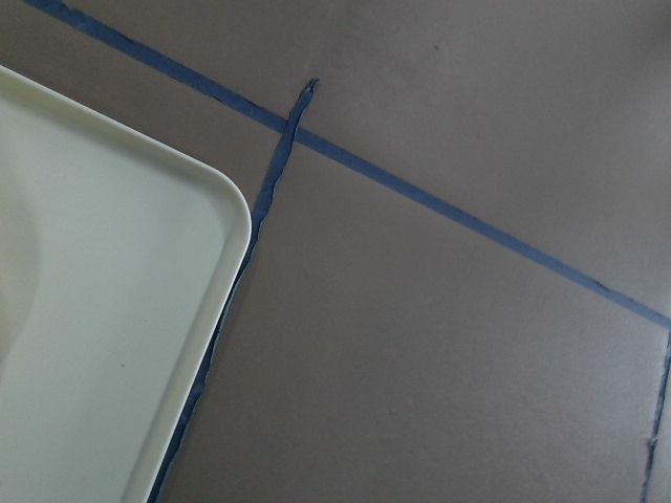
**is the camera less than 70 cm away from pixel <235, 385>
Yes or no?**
Yes.

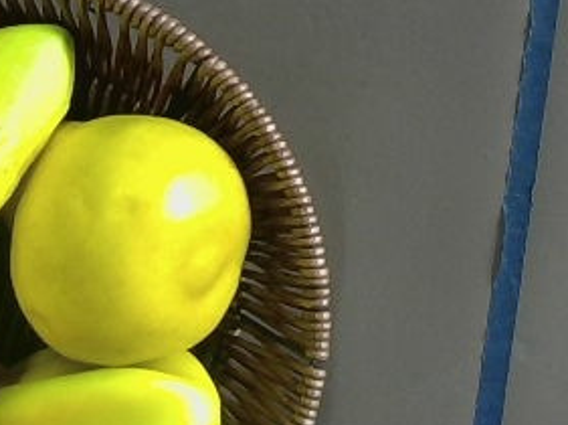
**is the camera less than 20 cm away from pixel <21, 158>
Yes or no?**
No.

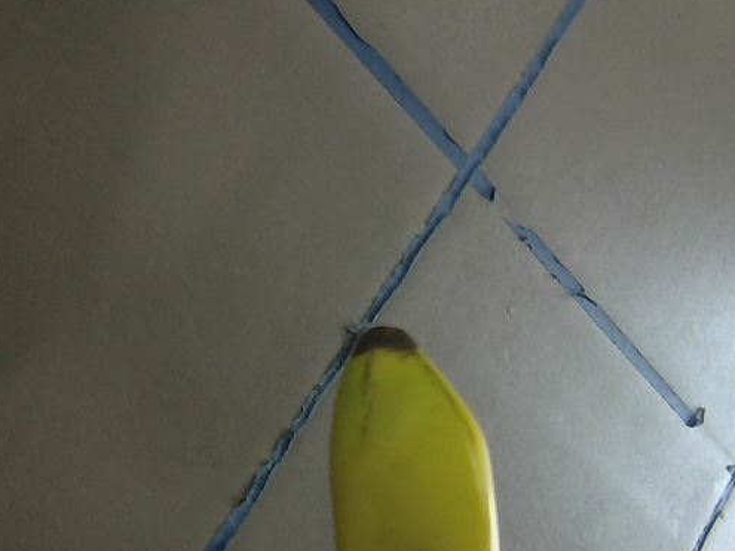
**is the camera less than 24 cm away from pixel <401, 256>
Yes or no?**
No.

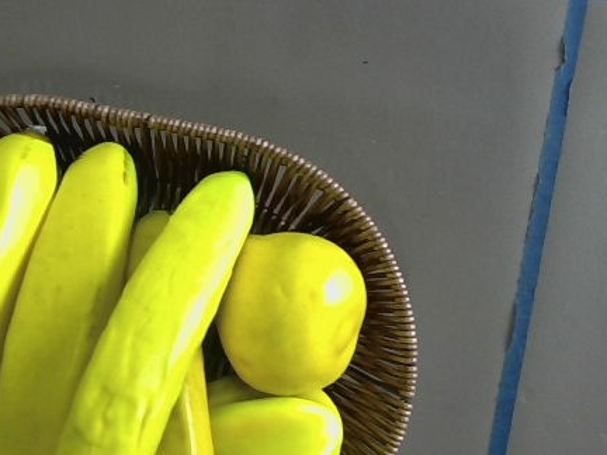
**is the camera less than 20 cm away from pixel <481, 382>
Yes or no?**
No.

